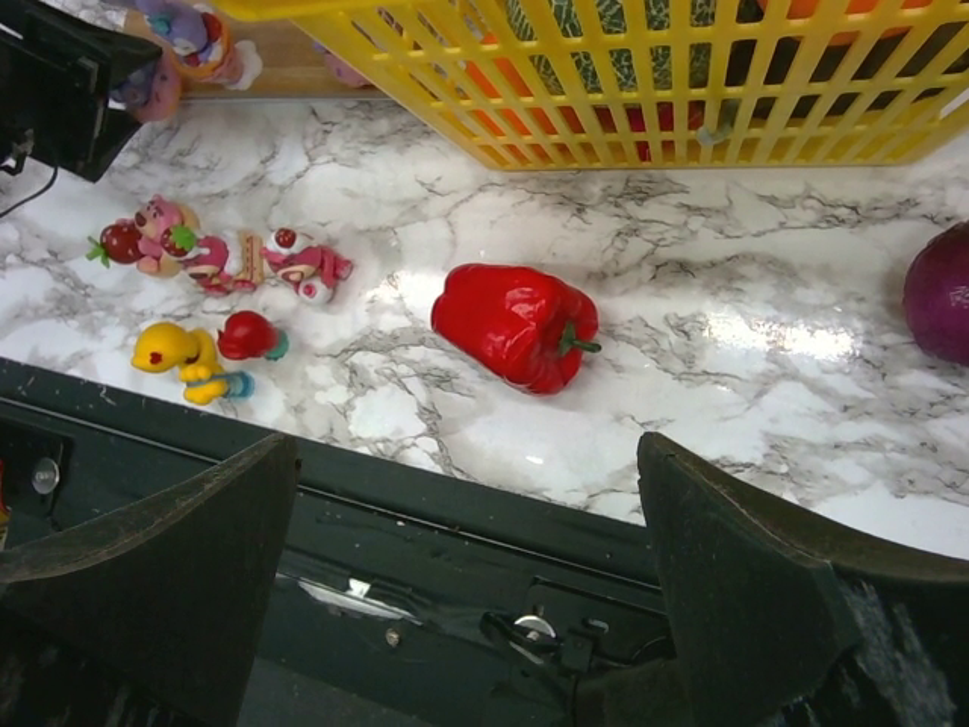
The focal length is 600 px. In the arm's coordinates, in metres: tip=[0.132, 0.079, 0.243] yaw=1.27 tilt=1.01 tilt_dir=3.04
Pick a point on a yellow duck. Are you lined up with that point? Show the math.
Yellow duck: pixel (167, 347)
Where the gripper would land, going straight down: (592, 437)
Error right in the picture ≈ -0.290 m
Error up in the picture ≈ 0.065 m
Picture right, in the arm's axes = (cos(yaw), sin(yaw)) = (cos(1.27), sin(1.27)) = (0.296, 0.955)
Picture up, in the arm's axes = (-sin(yaw), cos(yaw)) = (-0.955, 0.296)
Move = error right * picture right + error up * picture up = -0.290 * (0.296, 0.955) + 0.065 * (-0.955, 0.296) = (-0.148, -0.258) m
Target = tip + move = (0.132, 0.079) + (-0.148, -0.258) = (-0.016, -0.179) m
Distance to move = sqrt((-0.148)^2 + (-0.258)^2) = 0.297 m
Lined up (within 0.02 m)? 0.297 >= 0.02, so no
